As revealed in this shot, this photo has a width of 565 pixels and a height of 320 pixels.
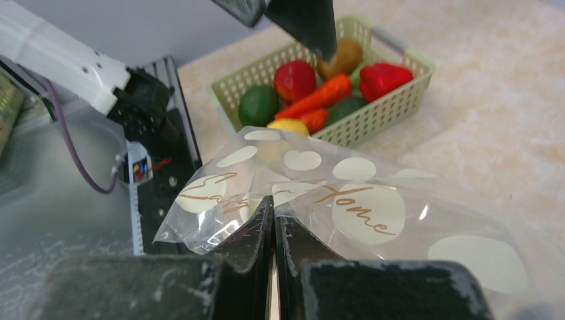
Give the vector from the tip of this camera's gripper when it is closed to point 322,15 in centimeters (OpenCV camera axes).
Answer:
(3.3, -12.7, 5.9)

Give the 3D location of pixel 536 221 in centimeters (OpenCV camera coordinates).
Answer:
(29.7, 7.0, 33.4)

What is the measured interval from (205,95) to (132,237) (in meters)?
0.310

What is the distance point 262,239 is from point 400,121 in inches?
16.58

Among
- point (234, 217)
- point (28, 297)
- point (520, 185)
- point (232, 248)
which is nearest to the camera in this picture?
point (232, 248)

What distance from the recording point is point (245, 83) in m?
0.507

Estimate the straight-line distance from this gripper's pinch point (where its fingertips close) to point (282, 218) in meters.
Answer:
0.038

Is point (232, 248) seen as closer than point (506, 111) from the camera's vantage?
Yes

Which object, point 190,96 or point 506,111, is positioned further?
point 190,96

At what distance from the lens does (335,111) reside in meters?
0.430

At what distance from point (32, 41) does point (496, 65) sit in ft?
2.197

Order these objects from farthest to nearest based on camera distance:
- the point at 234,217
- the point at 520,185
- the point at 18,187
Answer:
the point at 18,187 > the point at 520,185 > the point at 234,217

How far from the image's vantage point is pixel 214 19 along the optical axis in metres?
0.691

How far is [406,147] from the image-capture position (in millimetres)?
428

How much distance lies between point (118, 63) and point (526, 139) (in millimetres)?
582

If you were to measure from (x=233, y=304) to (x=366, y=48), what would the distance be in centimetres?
53.6

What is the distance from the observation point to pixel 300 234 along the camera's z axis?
0.094 metres

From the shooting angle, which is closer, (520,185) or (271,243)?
(271,243)

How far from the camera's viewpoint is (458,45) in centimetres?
52.2

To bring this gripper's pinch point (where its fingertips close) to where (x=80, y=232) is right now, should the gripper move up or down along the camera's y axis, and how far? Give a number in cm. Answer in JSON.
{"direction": "down", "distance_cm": 9.4}

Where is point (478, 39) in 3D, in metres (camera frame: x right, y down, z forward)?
(0.357, -0.225, 0.520)

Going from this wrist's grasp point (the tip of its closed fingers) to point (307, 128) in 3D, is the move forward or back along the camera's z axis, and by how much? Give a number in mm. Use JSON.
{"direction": "forward", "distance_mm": 298}

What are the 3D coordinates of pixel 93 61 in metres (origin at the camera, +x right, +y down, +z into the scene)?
(-0.251, -0.134, 0.378)

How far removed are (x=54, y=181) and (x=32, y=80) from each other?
25.7 centimetres

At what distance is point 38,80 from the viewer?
64.1 centimetres

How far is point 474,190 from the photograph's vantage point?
14.60 inches

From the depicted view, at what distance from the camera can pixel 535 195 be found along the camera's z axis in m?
0.351
